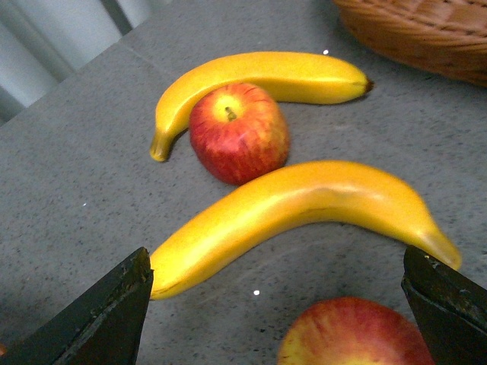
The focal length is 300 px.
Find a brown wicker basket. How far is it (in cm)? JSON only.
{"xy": [435, 36], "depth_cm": 20.0}
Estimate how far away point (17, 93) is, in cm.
37.3
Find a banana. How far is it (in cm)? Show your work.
Location: (347, 192)
Edge pixels: (170, 237), (428, 210)
Apparent size = sqrt((428 - 170)^2 + (237 - 210)^2) = 259 px
True size: about 15.7 cm
Distance = focal length * true size / apparent size = 300 * 15.7 / 259 = 18.2 cm
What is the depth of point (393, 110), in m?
0.248
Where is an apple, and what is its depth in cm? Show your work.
Location: (239, 132)
Edge pixels: (195, 151), (281, 113)
Apparent size = sqrt((281 - 195)^2 + (151 - 113)^2) = 94 px
True size: about 6.4 cm
Distance = focal length * true size / apparent size = 300 * 6.4 / 94 = 20.4 cm
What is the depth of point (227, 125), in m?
0.196
